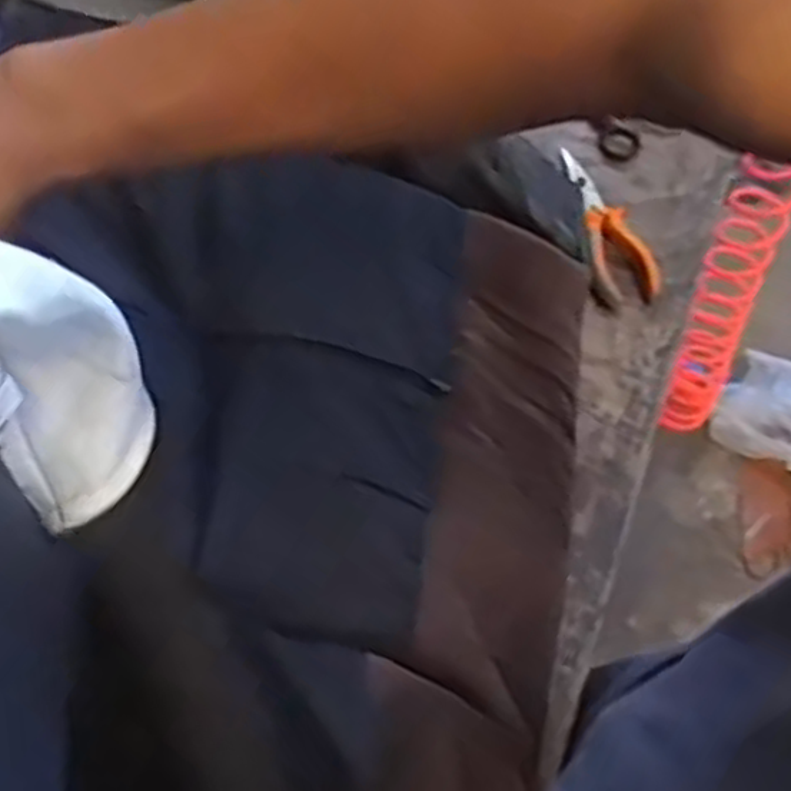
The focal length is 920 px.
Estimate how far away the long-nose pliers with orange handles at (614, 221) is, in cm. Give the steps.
Edges: (566, 149), (607, 309)
Actual size ≈ 14.0 cm
Apparent size = √((607 - 566)² + (309 - 149)²) = 165 px
Distance = focal length × actual size / apparent size = 920 × 14.0 / 165 = 78.1 cm
